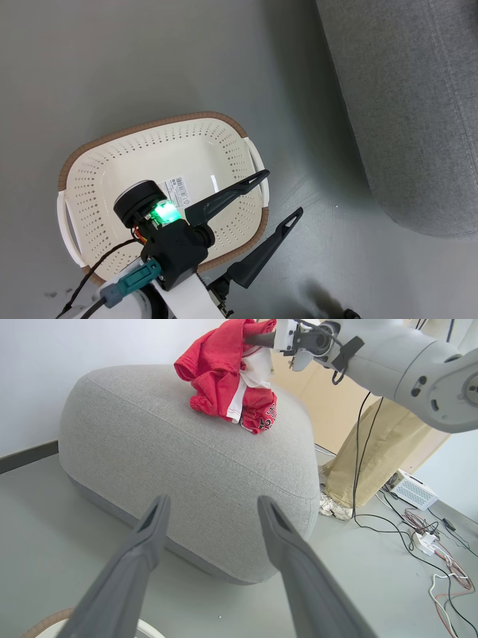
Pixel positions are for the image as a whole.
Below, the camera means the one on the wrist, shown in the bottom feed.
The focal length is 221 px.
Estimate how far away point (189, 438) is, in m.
0.399
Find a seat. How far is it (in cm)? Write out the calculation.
Position in the image: (182, 449)
Edge pixels: (80, 379), (315, 524)
Apparent size = sqrt((315 - 80)^2 + (524 - 379)^2) = 276 px
Actual size: about 54.7 cm
Distance from the camera = focal length * actual size / apparent size = 221 * 54.7 / 276 = 43.8 cm
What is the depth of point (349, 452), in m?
0.990
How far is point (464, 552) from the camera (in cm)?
153.4
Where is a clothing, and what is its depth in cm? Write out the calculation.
Position in the image: (218, 364)
Edge pixels: (177, 375), (268, 375)
Apparent size = 268 - 177 = 91 px
Actual size: about 16.6 cm
Distance from the camera = focal length * actual size / apparent size = 221 * 16.6 / 91 = 40.3 cm
